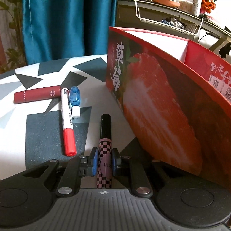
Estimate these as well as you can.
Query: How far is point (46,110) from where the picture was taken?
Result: Roughly 20.6 cm from the viewpoint.
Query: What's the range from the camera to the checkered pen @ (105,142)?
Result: That's 14.8 cm.
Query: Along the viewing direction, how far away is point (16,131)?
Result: 16.6 cm from the camera.
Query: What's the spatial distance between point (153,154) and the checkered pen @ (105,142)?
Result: Best guess: 5.8 cm.
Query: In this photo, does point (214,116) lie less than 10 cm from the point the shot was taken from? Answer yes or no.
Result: yes
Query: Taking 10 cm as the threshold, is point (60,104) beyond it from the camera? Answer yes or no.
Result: yes
